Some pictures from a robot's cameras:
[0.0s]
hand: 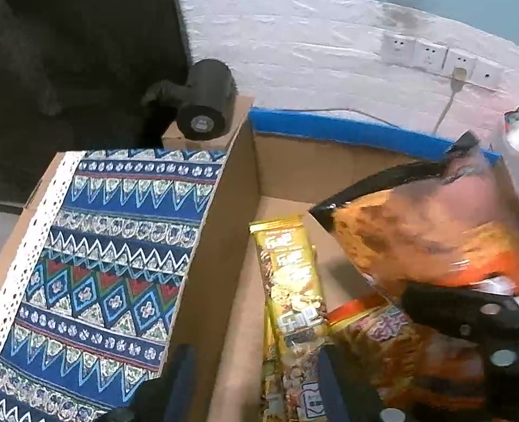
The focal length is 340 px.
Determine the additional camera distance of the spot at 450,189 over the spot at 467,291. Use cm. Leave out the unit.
2.4

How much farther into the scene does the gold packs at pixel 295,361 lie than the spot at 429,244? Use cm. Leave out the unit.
7.0

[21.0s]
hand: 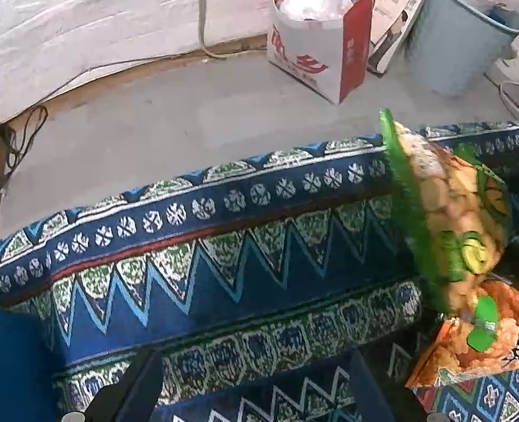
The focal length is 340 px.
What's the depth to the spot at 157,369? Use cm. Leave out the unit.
9.7

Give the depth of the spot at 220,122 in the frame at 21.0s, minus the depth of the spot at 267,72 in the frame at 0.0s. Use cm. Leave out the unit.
-20.3

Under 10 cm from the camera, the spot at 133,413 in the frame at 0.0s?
yes

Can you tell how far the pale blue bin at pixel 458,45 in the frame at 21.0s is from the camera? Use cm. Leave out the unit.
56.8

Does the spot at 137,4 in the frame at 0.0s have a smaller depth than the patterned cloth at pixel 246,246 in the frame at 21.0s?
no

